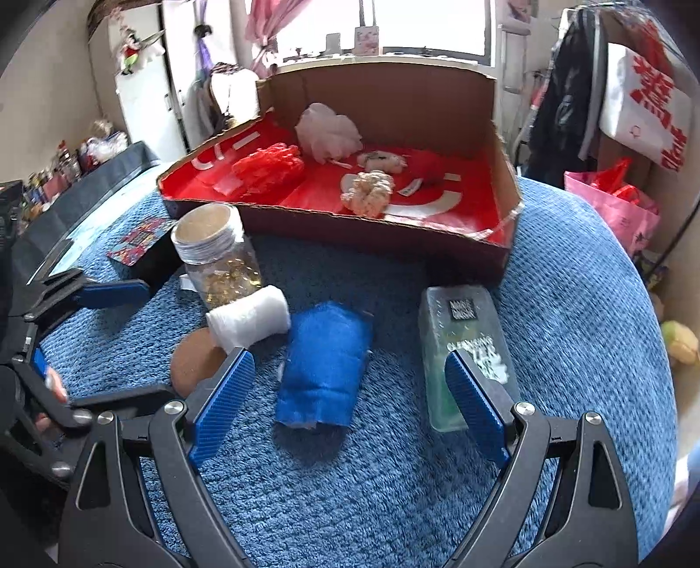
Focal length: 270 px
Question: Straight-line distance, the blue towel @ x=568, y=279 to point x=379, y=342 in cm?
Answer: 17.9

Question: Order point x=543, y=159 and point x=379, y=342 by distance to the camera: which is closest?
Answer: point x=379, y=342

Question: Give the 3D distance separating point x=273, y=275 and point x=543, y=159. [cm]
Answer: 99.8

